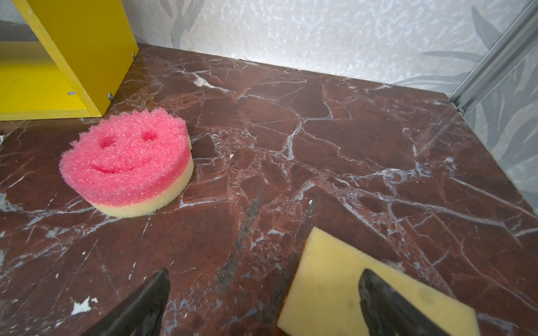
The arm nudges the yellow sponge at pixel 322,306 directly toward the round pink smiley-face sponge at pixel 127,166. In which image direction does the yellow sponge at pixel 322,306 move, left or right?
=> Left
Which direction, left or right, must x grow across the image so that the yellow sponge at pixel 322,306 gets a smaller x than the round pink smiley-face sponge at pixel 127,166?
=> Left
